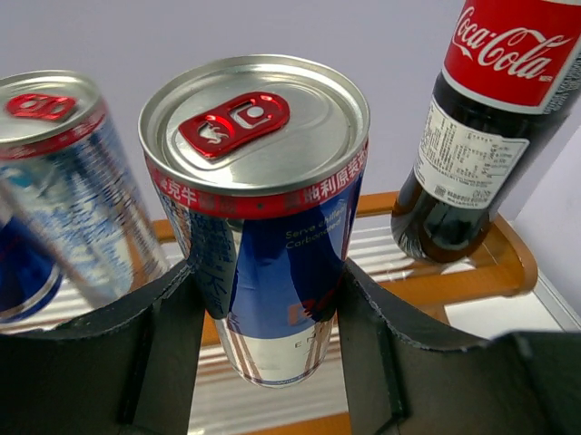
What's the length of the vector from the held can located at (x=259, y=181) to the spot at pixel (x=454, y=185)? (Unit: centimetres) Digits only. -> 16.5
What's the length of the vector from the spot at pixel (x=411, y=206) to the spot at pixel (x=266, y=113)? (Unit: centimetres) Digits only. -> 18.2
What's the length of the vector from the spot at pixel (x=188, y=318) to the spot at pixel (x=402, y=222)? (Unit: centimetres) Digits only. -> 18.3
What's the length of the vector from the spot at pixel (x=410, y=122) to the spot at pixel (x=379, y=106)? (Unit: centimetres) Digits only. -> 5.7
